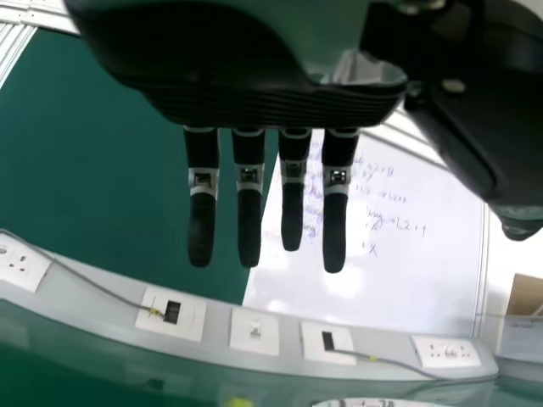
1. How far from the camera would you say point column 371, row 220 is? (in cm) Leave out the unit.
71.1
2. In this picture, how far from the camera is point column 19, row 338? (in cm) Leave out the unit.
28.1
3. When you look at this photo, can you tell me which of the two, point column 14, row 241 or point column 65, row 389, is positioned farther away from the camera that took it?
point column 14, row 241
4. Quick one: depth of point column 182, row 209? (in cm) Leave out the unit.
56.5
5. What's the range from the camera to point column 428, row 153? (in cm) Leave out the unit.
78.5
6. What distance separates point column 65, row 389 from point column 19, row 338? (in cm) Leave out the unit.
11.3
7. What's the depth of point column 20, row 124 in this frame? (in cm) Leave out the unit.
47.6
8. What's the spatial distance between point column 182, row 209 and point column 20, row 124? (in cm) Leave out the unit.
34.2
